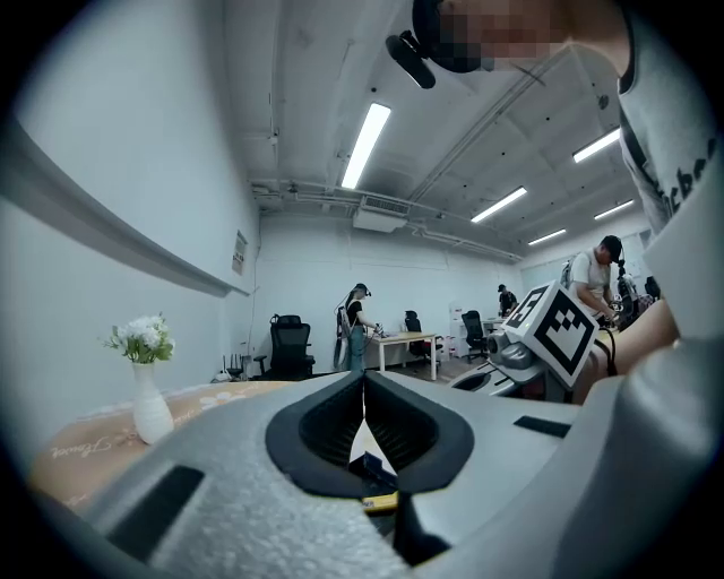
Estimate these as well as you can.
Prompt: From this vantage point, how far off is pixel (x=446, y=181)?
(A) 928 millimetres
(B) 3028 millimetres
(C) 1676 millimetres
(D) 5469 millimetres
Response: (B)

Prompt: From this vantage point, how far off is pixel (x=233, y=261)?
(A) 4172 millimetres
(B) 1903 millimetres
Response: (B)

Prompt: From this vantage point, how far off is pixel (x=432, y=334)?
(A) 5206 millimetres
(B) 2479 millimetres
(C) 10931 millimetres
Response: (B)

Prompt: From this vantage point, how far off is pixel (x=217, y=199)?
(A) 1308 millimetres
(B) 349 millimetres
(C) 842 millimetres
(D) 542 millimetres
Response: (A)

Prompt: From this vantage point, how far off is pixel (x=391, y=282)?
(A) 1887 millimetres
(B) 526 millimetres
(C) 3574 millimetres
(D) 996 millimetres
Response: (C)

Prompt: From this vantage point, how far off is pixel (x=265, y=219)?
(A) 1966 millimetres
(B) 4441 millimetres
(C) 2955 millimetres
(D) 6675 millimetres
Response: (C)

